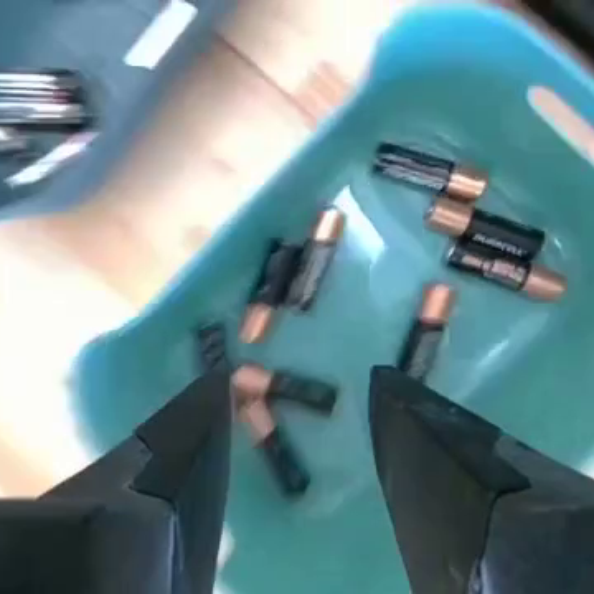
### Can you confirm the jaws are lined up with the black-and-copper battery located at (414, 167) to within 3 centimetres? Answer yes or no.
No.

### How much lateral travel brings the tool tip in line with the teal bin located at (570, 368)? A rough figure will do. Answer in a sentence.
The lateral move that lines the hand up with the teal bin located at (570, 368) is 11 centimetres right.

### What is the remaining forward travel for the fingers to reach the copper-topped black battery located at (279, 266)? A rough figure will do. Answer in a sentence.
Only counting the approach direction, the copper-topped black battery located at (279, 266) is forward of the fingertip plane by 13 centimetres.

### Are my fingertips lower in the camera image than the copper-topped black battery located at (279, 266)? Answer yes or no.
Yes.

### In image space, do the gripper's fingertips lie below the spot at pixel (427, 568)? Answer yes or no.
No.

